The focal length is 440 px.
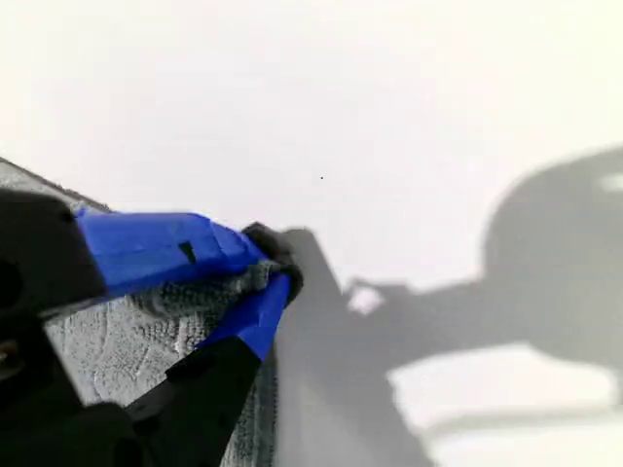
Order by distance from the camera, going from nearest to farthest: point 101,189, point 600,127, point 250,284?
point 600,127 → point 250,284 → point 101,189

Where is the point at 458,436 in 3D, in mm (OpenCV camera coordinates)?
(45, 63, 138)

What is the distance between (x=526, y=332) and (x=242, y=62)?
0.104 metres

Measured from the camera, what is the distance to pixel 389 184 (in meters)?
0.117

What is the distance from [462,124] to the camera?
0.343ft

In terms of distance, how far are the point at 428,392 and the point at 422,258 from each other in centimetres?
4.5

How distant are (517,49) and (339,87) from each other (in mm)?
41

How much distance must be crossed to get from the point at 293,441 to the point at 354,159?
0.113 metres

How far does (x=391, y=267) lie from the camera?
0.126 meters

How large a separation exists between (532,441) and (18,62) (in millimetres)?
207

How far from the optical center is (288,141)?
0.403ft

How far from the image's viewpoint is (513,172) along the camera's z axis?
0.342 feet

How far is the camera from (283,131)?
12.2 cm

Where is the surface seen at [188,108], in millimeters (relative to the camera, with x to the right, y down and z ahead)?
(-38, -37, 131)

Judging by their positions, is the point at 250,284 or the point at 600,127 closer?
the point at 600,127

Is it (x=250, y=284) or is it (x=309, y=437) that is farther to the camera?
(x=309, y=437)

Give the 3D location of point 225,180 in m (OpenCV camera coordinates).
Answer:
(-0.028, -0.016, 0.136)

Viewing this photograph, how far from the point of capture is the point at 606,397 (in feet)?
0.377

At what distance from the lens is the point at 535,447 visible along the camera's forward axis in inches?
5.04

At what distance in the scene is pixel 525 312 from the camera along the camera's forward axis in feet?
0.380

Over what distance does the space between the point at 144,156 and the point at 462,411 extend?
128mm

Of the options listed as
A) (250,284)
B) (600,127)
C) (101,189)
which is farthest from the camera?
(101,189)

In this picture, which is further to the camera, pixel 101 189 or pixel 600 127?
pixel 101 189
